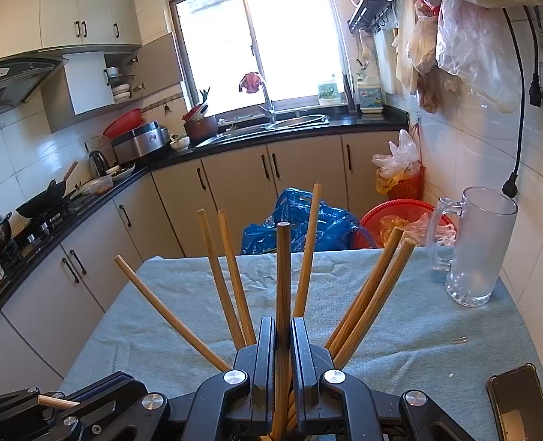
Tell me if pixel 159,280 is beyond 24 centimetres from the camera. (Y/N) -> Y
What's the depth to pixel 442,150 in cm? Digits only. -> 75.5
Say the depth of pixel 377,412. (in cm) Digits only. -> 5.8
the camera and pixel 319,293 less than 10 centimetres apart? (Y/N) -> N
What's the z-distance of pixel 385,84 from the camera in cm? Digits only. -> 126.0
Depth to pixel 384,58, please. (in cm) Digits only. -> 110.7
